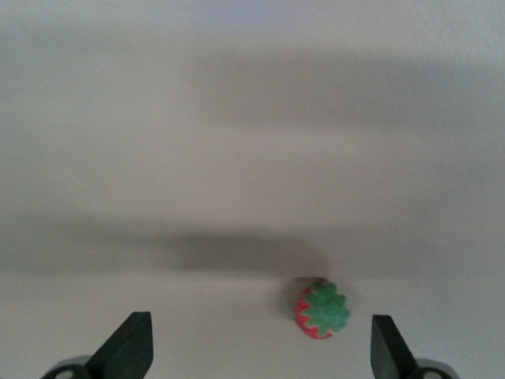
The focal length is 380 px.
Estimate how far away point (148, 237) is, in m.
0.20
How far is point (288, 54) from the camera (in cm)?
17.3
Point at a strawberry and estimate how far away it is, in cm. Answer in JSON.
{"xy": [321, 315], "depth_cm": 20.9}
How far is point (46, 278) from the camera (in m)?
0.20
